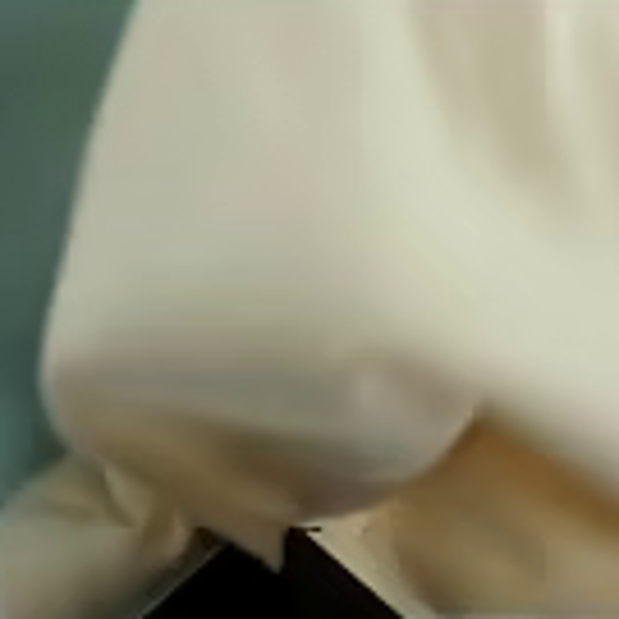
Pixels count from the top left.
Operator: depth from camera for pixel <25, 456>
Give it in m.
Robot: 0.172
Operator: From the camera, how far is pixel <71, 139> (m)?
Robot: 0.160
Operator: What's the as-the-crow-flies distance from pixel <75, 181> to pixel <34, 144> (m)?
Robot: 0.009
Operator: Let me know the depth of pixel <11, 208>. Give it in m.
Robot: 0.156
